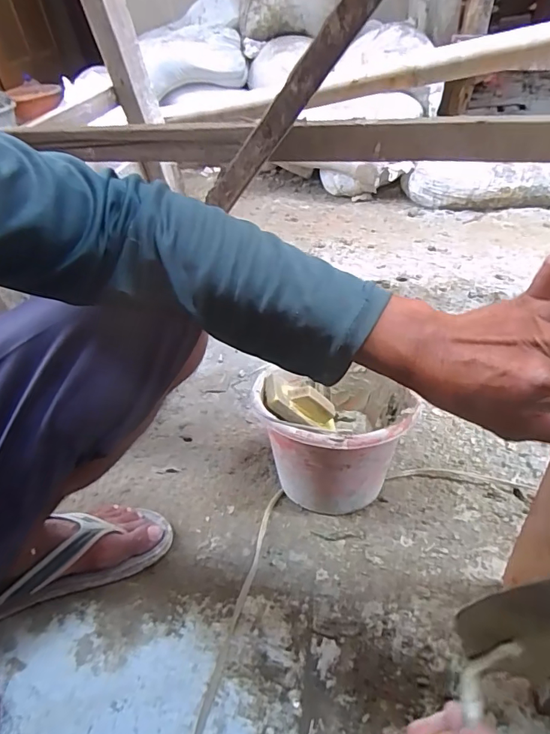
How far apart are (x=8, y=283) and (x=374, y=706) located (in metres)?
0.518

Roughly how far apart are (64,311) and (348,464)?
1.319ft

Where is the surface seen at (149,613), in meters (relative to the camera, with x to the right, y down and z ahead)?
(-0.147, 0.284, 0.598)

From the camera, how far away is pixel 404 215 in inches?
55.36

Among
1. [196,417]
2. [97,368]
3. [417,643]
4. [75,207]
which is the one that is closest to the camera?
[75,207]

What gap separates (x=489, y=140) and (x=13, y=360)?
0.469m

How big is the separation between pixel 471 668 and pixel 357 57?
1508mm

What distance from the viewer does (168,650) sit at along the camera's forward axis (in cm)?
56.5

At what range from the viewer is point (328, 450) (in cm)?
59.5

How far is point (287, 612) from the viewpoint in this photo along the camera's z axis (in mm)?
584

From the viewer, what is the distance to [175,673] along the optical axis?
21.63 inches

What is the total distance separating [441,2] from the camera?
140.4cm

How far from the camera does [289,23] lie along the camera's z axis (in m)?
1.724

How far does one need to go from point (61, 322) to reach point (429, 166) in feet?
4.243

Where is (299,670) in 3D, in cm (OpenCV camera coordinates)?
(2.7, 31.6, 54.0)

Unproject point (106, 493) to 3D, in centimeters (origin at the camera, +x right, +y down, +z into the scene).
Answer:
(-26.1, 19.0, 76.9)

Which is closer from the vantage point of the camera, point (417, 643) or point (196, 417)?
point (417, 643)

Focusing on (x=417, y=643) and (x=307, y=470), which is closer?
(x=417, y=643)

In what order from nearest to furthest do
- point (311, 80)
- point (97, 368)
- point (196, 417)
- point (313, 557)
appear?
point (97, 368), point (311, 80), point (313, 557), point (196, 417)

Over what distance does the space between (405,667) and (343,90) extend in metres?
0.895

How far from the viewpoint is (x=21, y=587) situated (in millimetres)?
581

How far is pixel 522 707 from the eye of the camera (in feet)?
1.617

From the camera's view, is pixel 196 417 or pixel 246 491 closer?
pixel 246 491
